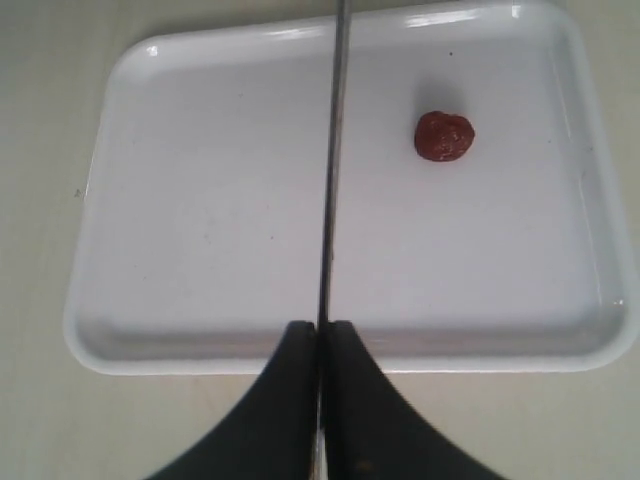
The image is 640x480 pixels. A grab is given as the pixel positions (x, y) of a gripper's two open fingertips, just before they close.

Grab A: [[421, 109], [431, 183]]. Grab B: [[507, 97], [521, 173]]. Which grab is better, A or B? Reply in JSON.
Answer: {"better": "A", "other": "misses"}

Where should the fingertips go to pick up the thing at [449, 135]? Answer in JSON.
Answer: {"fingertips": [[430, 183], [453, 108]]}

